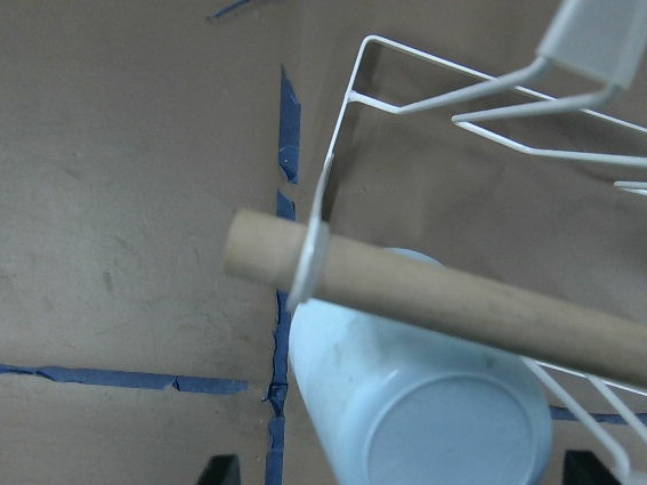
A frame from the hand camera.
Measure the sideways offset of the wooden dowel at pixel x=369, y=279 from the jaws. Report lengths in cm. 1.0 centimetres left.
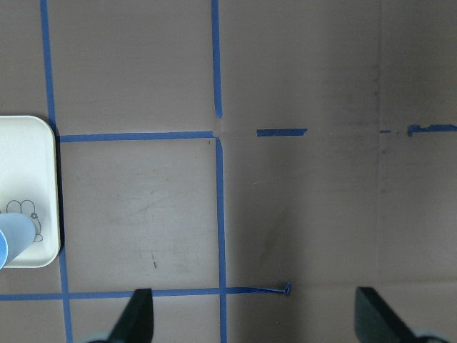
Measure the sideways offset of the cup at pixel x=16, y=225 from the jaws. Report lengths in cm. 30.3 centimetres left.
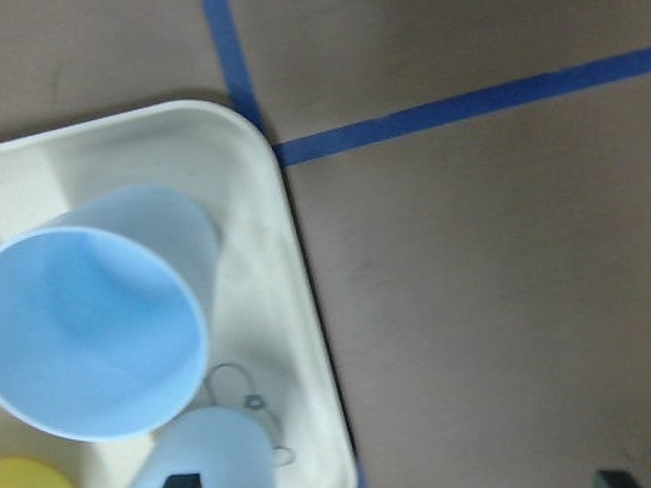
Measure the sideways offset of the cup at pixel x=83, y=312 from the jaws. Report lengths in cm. 12.0 centimetres left.
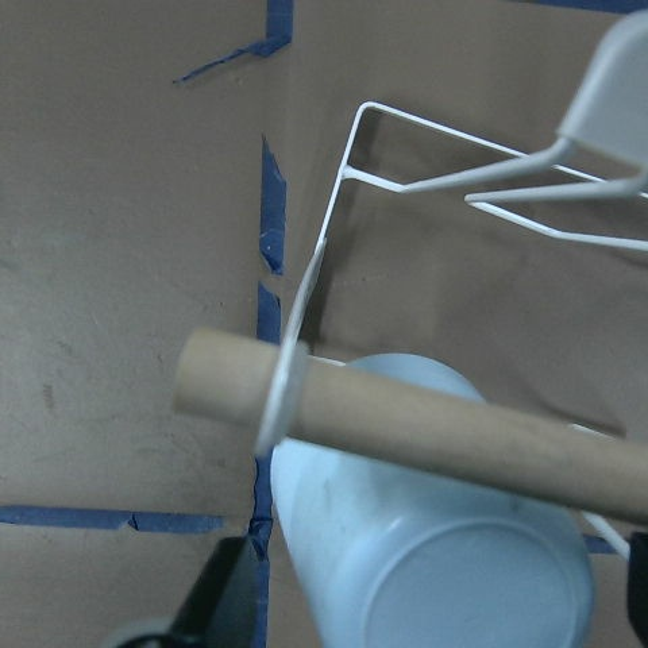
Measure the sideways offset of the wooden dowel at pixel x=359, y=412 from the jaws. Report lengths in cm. 1.7 centimetres left.
